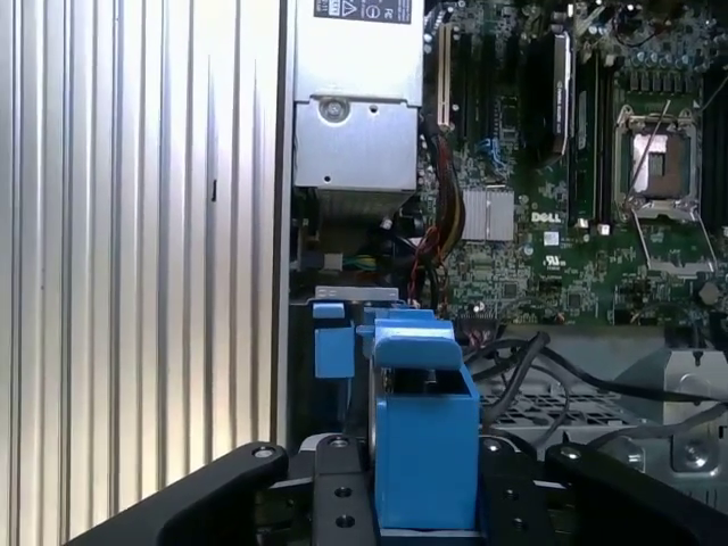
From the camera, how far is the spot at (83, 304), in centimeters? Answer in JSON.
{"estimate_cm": 37.9}
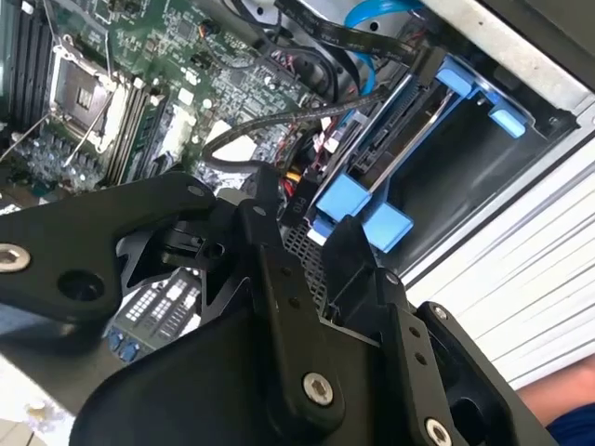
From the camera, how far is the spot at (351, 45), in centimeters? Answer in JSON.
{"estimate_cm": 13.6}
